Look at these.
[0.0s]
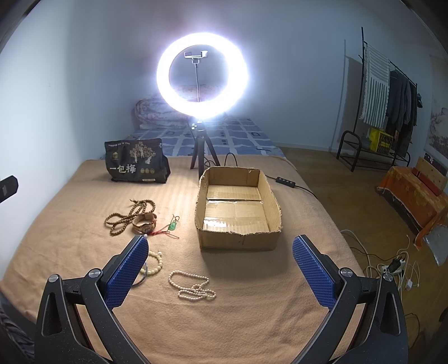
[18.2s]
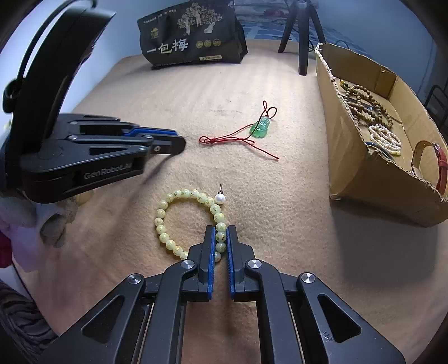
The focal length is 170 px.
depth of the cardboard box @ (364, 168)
2.8 inches
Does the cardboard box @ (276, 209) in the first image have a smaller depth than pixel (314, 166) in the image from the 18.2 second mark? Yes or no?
No
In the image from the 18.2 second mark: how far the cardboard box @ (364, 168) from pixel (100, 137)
6.4 inches
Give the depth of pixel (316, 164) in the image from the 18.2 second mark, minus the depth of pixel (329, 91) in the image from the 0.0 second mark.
-52.7 inches
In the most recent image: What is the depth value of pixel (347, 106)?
3.1 inches
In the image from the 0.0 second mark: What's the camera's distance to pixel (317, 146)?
73.6 inches
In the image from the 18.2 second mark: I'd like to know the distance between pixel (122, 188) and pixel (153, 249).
3.0 inches
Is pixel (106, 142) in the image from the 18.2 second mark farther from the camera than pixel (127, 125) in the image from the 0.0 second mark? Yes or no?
No
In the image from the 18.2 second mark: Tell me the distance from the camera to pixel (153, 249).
4.9 inches
